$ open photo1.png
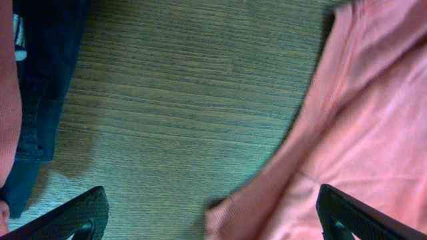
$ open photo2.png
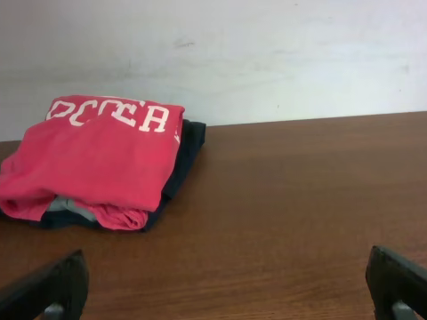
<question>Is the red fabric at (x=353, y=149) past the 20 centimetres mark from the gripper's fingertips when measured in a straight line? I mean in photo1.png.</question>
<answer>No.</answer>
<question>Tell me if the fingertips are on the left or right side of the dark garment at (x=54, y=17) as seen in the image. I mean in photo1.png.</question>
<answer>Right.</answer>
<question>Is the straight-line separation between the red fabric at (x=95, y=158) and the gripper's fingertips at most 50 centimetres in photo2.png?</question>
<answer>Yes.</answer>
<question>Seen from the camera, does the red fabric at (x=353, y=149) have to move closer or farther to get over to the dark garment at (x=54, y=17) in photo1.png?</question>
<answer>Closer.</answer>
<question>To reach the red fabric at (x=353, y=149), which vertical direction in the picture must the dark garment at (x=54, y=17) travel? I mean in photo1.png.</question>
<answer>Down.</answer>
